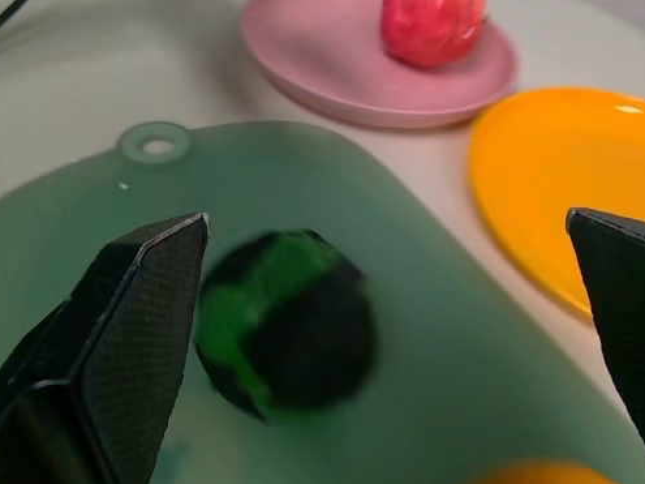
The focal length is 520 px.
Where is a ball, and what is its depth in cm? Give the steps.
Pixel: (286, 321)
Opposite edges: (262, 234), (303, 413)
Size in the image = sqrt((303 - 262)**2 + (413 - 234)**2) = 184 px
True size ~ 6.2 cm
Distance from the camera = focal length * true size / size in the image = 520 * 6.2 / 184 = 17.5 cm
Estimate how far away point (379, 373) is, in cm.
20.6
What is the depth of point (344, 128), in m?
0.314
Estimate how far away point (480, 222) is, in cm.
27.3
